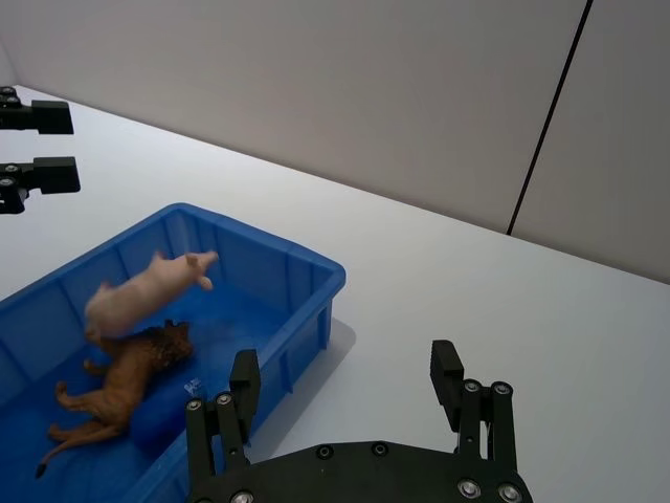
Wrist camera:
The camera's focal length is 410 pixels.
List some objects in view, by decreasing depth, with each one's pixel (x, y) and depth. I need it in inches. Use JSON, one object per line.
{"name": "blue plastic bin", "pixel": [272, 296], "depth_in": 13.9}
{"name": "brown lion figurine", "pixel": [136, 358], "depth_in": 10.9}
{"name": "pink pig figurine", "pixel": [111, 311], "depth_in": 10.6}

